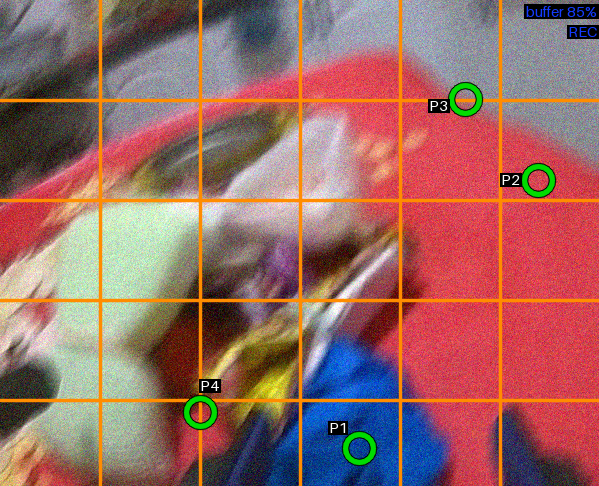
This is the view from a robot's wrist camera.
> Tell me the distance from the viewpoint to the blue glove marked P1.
0.128m
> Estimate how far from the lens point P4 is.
0.191m
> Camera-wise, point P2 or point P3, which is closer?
point P2
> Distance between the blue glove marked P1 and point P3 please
1.528m
